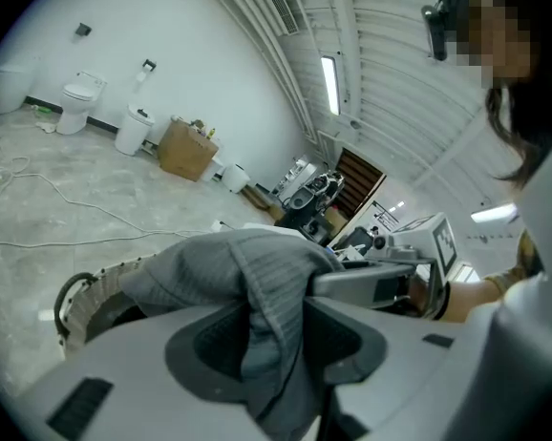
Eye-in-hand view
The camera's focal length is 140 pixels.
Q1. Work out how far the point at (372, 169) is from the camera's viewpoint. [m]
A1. 3.224 m.

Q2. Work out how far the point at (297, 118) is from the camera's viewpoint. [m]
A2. 3.418 m.

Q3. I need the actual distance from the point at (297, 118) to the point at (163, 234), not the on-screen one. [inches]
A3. 159.5 in.

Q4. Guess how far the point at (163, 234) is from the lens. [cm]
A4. 84.9 cm.

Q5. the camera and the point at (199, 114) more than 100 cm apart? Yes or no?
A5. Yes.

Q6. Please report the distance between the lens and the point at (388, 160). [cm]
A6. 258.9 cm.

